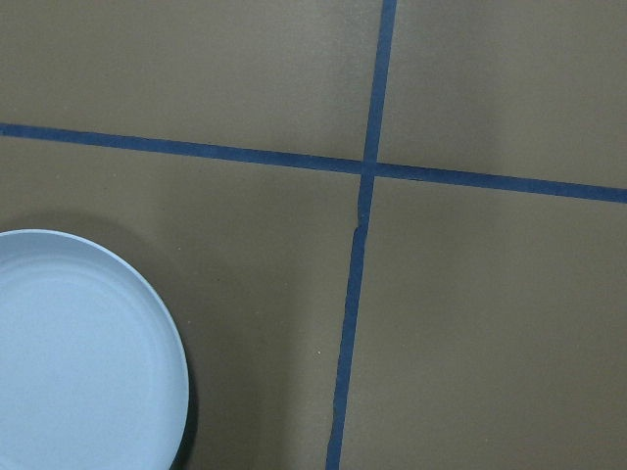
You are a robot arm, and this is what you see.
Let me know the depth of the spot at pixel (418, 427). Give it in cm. The camera is separated from the spot at pixel (418, 427) by 33.7 centimeters.
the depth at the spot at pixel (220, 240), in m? The estimated depth of the spot at pixel (220, 240) from the camera is 0.345 meters.
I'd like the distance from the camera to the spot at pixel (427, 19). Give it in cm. In camera coordinates, the spot at pixel (427, 19) has a depth of 33.4 centimeters.
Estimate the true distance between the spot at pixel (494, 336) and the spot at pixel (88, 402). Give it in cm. The spot at pixel (494, 336) and the spot at pixel (88, 402) are 31.1 centimeters apart.
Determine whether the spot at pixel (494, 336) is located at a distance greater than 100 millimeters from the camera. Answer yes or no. yes
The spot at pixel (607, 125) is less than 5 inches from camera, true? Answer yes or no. no
